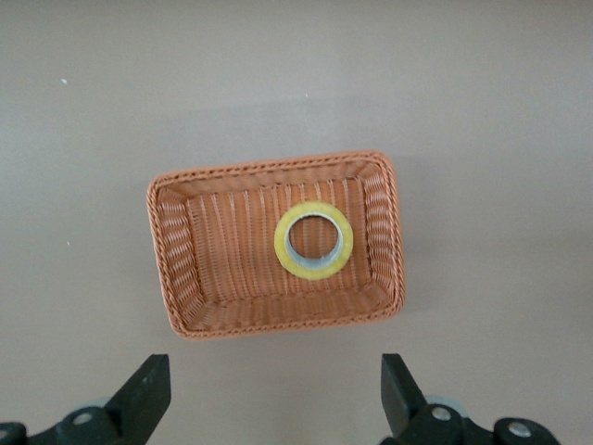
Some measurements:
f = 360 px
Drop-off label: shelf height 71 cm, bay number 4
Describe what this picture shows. A roll of yellow tape sits in a brown woven rectangular basket on a plain grey surface, with two black gripper fingers at the bottom edge.
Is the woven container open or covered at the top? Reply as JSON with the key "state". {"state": "open"}
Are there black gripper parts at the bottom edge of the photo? Yes, there are.
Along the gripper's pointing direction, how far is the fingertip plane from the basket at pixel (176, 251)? 34.6 centimeters
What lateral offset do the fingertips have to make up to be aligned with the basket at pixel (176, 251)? left: 16.5 centimeters
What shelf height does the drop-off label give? 71 cm
